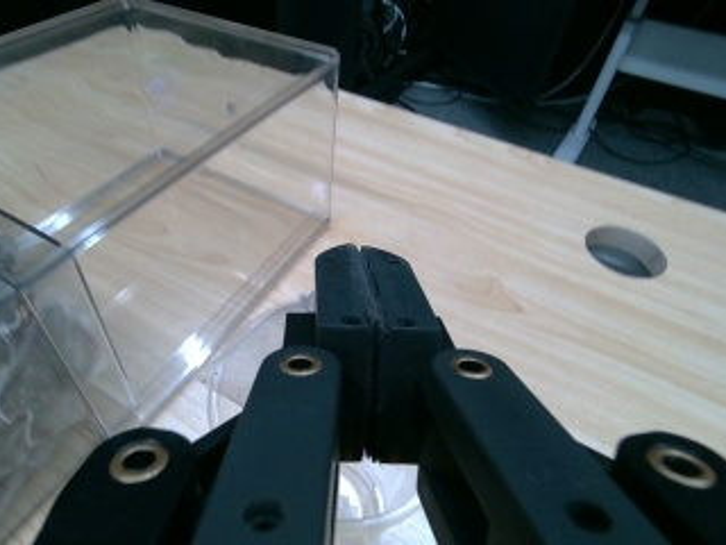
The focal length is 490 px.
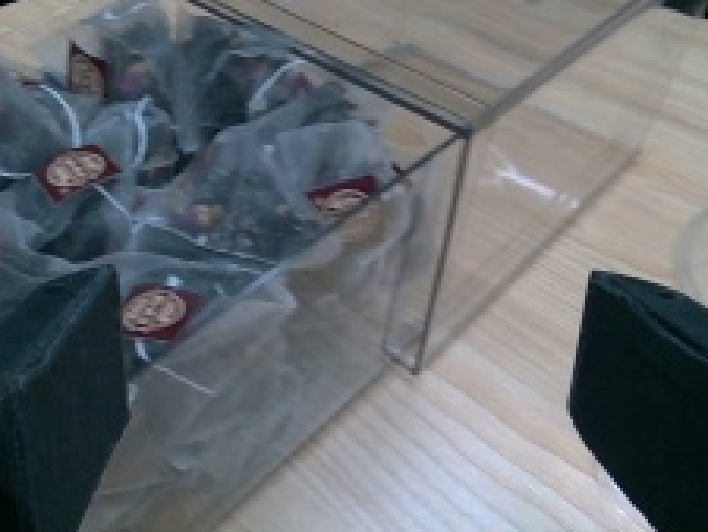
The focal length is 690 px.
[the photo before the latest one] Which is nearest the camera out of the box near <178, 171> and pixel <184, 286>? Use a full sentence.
Comparing how far the box near <178, 171> and pixel <184, 286> are from the camera, the nearer is the box near <178, 171>.
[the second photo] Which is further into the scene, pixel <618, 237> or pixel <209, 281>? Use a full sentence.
Ranking pixel <618, 237> and pixel <209, 281> by depth, the farther comes out as pixel <618, 237>.
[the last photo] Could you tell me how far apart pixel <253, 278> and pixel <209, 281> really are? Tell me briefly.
The distance from pixel <253, 278> to pixel <209, 281> is 0.4 inches.
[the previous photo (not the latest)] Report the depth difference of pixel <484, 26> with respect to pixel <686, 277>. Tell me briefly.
The extra depth of pixel <484, 26> over pixel <686, 277> is 53.3 inches.
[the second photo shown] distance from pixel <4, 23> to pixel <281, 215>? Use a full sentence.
Measured in 3D, the distance from pixel <4, 23> to pixel <281, 215> is 14.1 inches.
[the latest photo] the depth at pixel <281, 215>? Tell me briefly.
Pixel <281, 215> appears at a camera distance of 7.1 inches.
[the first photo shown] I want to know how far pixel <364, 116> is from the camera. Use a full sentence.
Seen from the camera, pixel <364, 116> lies at a depth of 16.9 inches.
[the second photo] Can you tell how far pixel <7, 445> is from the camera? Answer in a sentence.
The distance between the camera and pixel <7, 445> comes out to 2.5 inches.
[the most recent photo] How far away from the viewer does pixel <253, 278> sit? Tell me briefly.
From the lens, pixel <253, 278> is about 6.7 inches away.
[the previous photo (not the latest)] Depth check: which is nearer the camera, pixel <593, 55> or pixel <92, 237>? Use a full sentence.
Out of pixel <593, 55> and pixel <92, 237>, closest to the camera is pixel <92, 237>.
